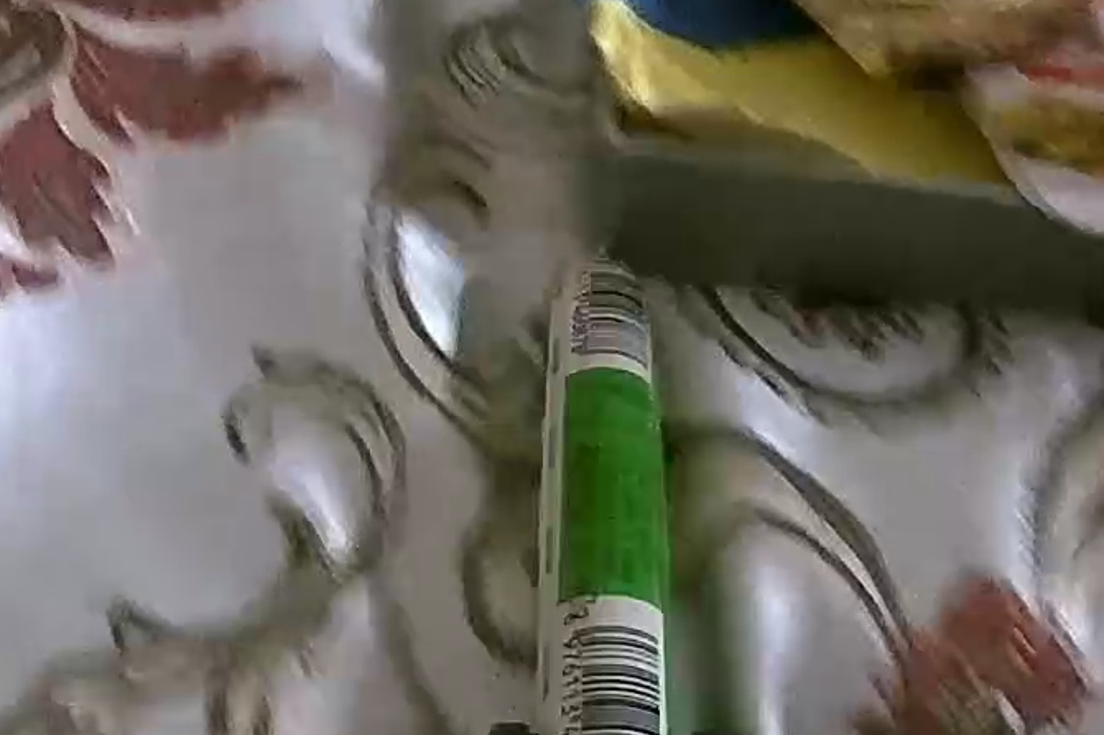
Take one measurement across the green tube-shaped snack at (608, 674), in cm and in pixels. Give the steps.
Actual size ≈ 1.4 cm
Endpoints: (540, 674), (663, 674)
Size in the image = 663 - 540 = 123 px
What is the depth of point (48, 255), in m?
0.191
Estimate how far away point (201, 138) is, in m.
0.212
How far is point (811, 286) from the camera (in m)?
0.230
